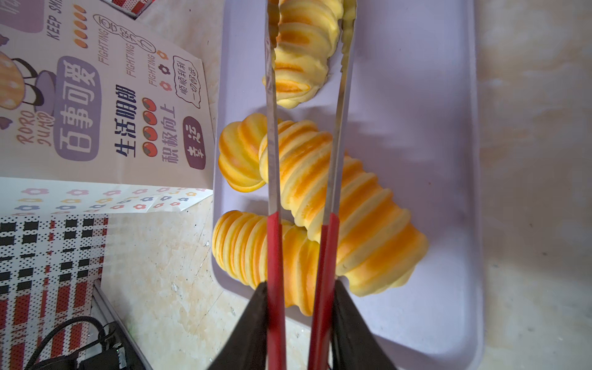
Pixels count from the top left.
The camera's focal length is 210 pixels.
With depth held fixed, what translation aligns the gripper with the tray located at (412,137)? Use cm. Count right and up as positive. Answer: 8.4, 4.5
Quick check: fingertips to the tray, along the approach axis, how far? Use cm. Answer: 8.6
